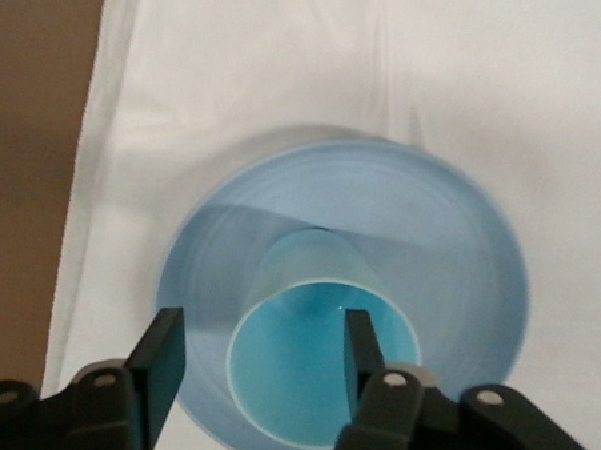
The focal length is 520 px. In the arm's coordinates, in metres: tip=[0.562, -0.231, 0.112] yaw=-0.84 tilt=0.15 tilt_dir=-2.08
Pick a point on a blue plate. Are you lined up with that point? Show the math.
Blue plate: pixel (428, 230)
Where the gripper would land: (263, 295)
Offset right in the image ≈ 0.088 m
Offset up in the image ≈ -0.005 m (measured in the arm's xy plane; from this camera angle, the point appears above the landing spot)
Image right, in the arm's axes = (cos(yaw), sin(yaw)) = (cos(-0.84), sin(-0.84)) = (0.667, -0.745)
Image up, in the arm's axes = (-sin(yaw), cos(yaw)) = (0.745, 0.667)
Move = offset right · image right + offset up · image up = 0.088 · (0.667, -0.745) + (-0.005) · (0.745, 0.667) = (0.055, -0.069) m
New position = tip + move = (0.562, -0.231) + (0.055, -0.069) = (0.617, -0.300) m
Length of the move = √(0.055² + (-0.069)²) = 0.088 m
Lined up (within 0.02 m)? 0.088 ≥ 0.02, so no
